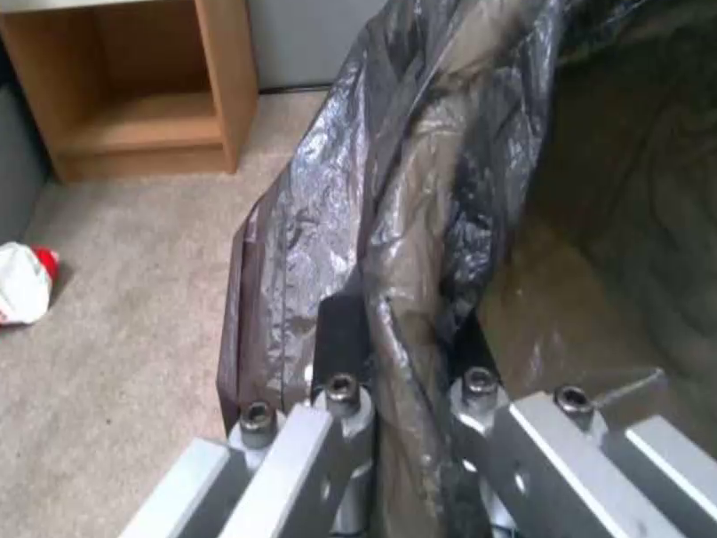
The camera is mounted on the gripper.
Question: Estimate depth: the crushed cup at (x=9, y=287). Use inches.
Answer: 26 inches.

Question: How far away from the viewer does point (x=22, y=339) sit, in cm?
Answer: 66 centimeters.

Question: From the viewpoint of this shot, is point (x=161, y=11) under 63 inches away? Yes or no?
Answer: Yes.

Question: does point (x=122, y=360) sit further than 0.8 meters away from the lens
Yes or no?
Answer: No.

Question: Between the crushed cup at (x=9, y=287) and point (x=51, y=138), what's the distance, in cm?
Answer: 32 centimeters.

